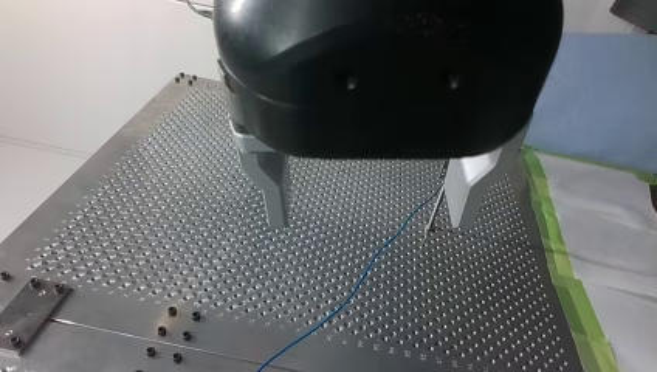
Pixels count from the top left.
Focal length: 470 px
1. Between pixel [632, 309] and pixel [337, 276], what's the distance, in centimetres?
45.9
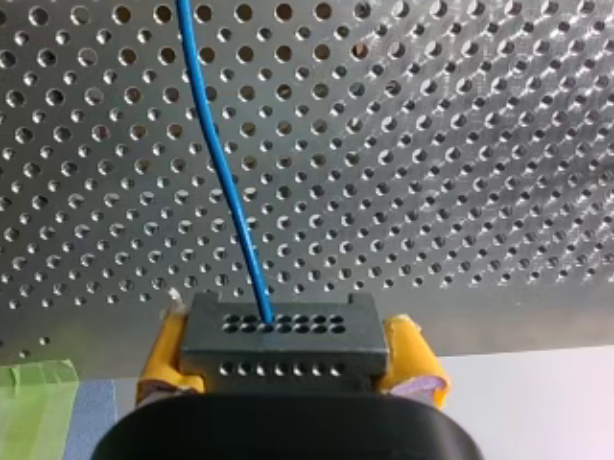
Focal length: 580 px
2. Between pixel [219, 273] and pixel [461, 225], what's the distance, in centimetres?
15.7
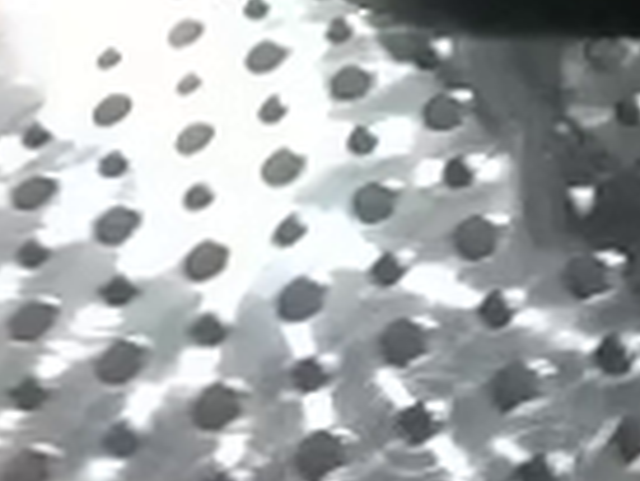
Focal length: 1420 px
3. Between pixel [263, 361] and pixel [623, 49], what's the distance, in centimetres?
7.5
